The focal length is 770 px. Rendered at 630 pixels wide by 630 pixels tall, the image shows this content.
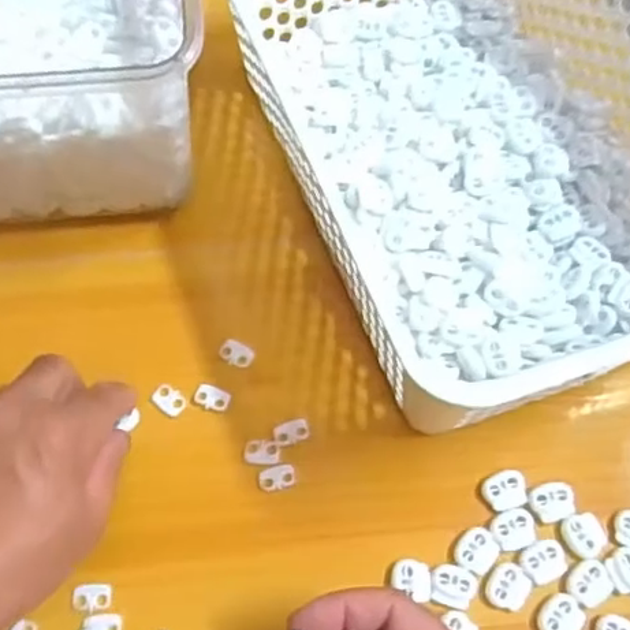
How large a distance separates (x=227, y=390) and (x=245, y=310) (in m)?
0.05

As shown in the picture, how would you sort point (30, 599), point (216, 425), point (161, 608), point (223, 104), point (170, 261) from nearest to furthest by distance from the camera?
point (30, 599) < point (161, 608) < point (216, 425) < point (170, 261) < point (223, 104)

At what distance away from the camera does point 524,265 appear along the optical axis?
16.45 inches

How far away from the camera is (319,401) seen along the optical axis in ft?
1.36

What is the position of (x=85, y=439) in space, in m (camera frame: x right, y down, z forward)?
(-0.101, 0.055, 0.337)

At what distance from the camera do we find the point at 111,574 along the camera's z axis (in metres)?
0.38

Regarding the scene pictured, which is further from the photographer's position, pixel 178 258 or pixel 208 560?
pixel 178 258

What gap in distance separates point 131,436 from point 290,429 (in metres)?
0.08

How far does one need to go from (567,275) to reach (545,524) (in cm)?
13.1

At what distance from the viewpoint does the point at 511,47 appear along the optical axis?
480mm

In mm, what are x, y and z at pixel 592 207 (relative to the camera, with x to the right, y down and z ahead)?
(155, -60, 435)

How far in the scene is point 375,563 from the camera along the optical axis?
0.38 meters

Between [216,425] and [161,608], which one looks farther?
[216,425]

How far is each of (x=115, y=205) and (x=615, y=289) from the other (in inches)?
10.91

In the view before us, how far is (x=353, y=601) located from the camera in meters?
0.32

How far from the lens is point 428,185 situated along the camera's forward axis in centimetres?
42.9

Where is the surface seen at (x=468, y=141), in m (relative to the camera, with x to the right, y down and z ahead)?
(0.087, -0.097, 0.443)

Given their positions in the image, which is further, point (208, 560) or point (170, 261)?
point (170, 261)

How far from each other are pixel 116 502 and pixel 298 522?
0.304ft

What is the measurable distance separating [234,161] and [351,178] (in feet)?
0.28

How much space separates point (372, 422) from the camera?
0.41 m

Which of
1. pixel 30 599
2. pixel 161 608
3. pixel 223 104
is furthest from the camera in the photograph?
pixel 223 104

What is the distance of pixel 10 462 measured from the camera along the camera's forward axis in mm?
310
